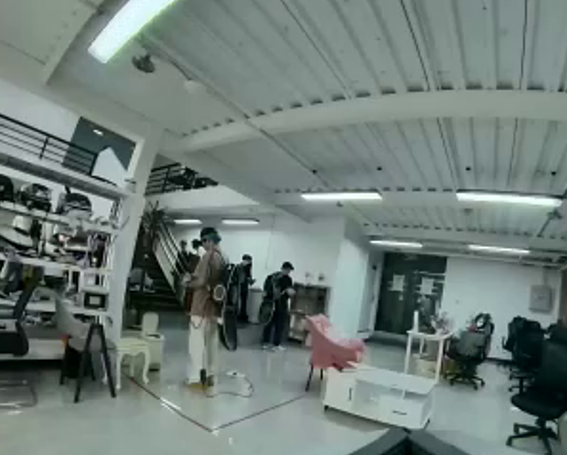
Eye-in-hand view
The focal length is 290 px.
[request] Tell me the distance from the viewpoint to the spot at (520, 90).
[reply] 164.4 centimetres.
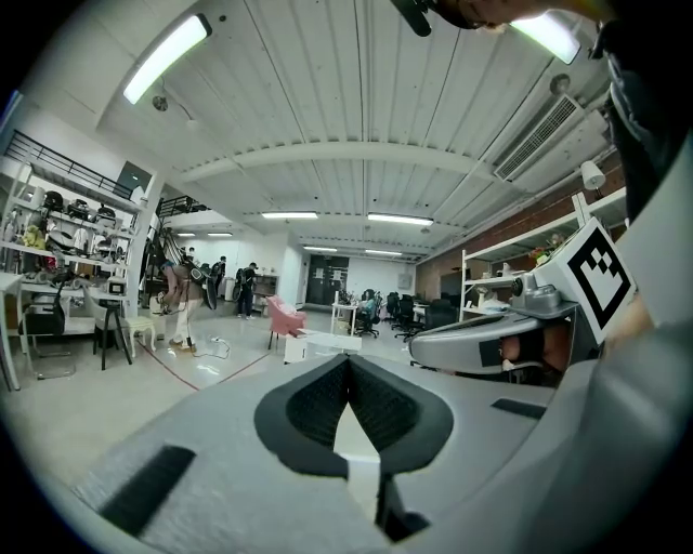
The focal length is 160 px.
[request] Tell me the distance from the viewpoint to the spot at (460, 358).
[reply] 10.2 centimetres.
